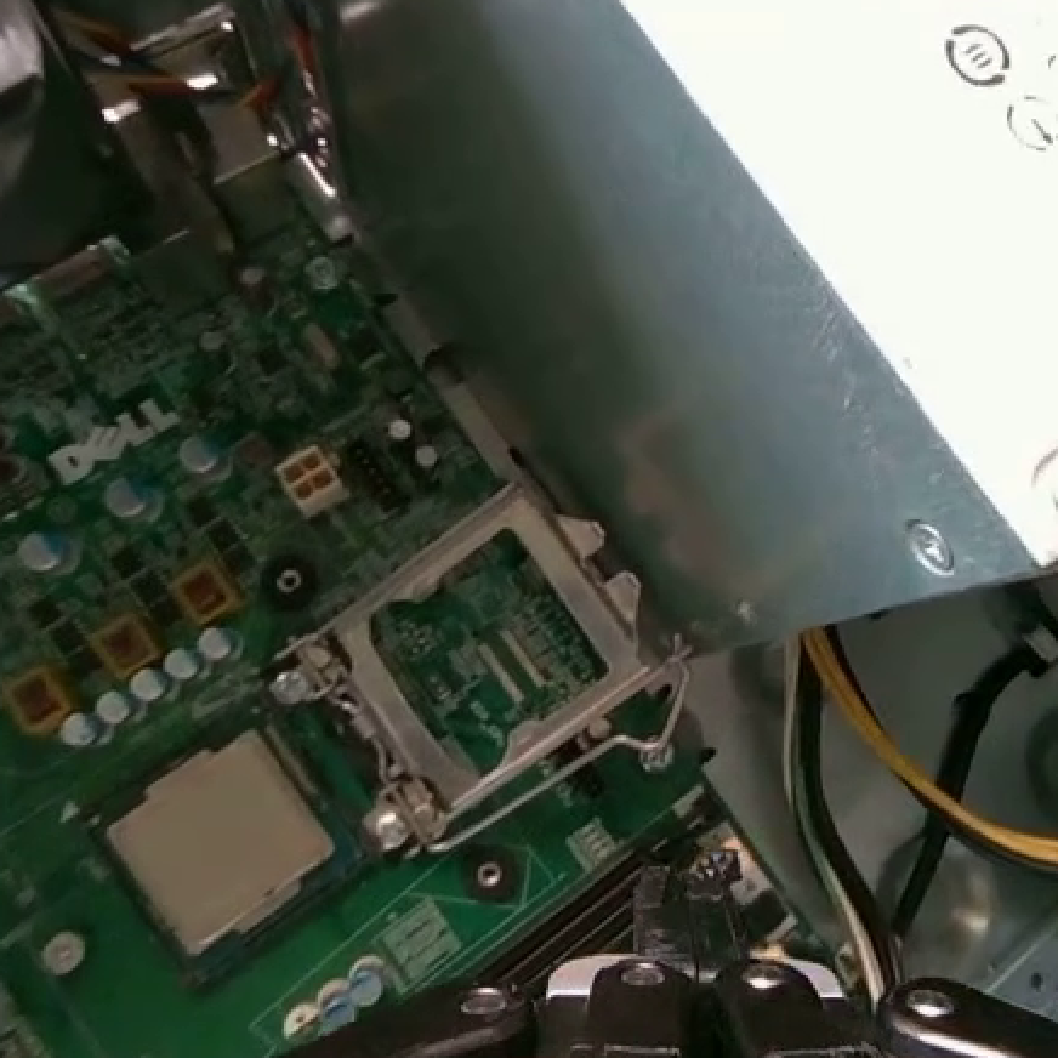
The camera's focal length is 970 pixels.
If this photo were printed on thin paper and held up to a light, would the open metal-framed socket at <493, 641> look to the left or right of the cpu at <214, 833> when seen from the back?
1. left
2. right
1. left
If someone named the wrong side of the cpu at <214, 833> for the open metal-framed socket at <493, 641> from the camera's view, which side would a correction say: right or left?
1. right
2. left
1. right
